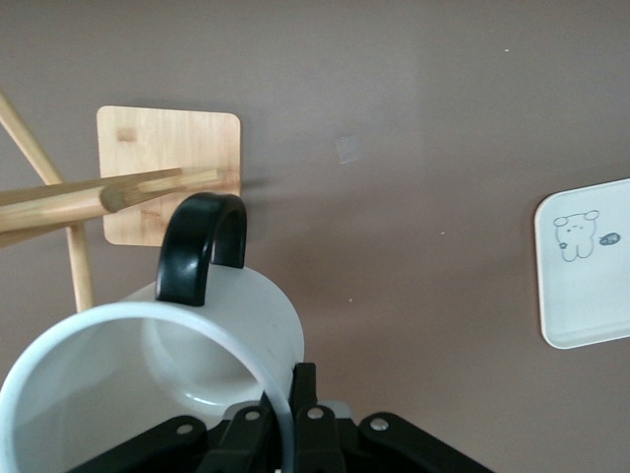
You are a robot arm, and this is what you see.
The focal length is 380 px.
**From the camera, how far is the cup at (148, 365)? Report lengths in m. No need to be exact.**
0.19 m

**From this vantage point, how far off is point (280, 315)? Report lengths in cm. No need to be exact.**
16 cm

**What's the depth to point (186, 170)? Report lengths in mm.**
448 mm

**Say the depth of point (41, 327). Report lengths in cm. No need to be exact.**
49 cm

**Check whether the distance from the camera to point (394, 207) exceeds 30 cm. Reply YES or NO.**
YES

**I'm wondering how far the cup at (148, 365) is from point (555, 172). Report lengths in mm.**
501 mm

